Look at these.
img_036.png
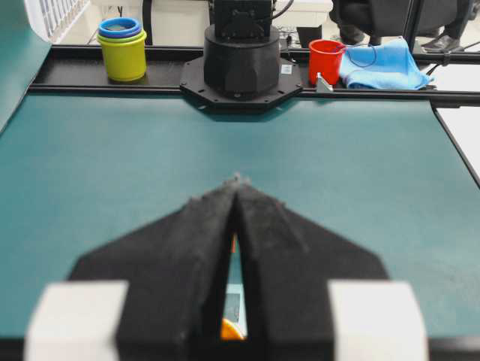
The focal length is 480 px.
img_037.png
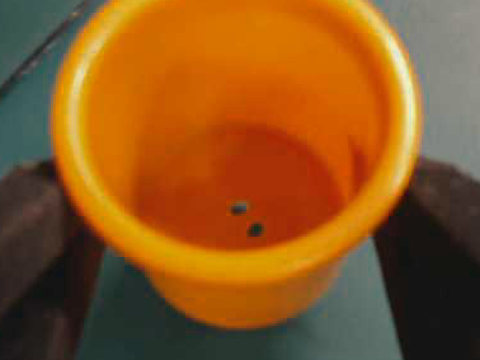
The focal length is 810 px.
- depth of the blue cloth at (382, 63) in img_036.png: 34.9 in.
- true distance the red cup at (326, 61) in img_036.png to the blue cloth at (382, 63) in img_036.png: 5.2 in.
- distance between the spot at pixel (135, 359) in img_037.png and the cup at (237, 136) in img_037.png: 1.9 in.
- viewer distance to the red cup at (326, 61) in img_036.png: 32.5 in.
